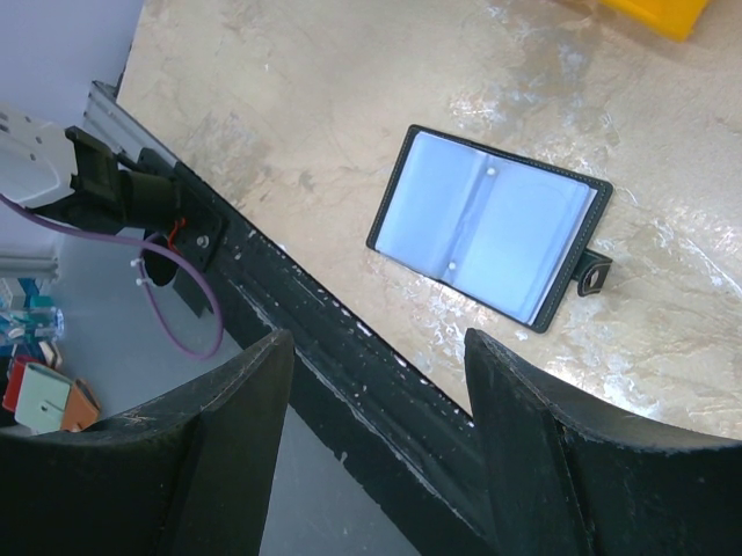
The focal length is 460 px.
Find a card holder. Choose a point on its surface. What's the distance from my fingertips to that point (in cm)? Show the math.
Where the fingertips would meet: pixel (375, 340), depth ≈ 14.9 cm
Card holder: pixel (493, 222), depth ≈ 31.3 cm
Forward = object depth − fingertip depth = 31.3 − 14.9 = 16.4 cm
Right of the fingertips ≈ 7.9 cm
Down from the fingertips ≈ -6.1 cm
Total distance = √(forward² + right² + down²) = √(16.4² + 7.9² + (-6.1)²) = 19.2 cm
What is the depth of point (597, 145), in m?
0.280
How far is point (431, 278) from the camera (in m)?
0.346
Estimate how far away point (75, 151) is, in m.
0.411
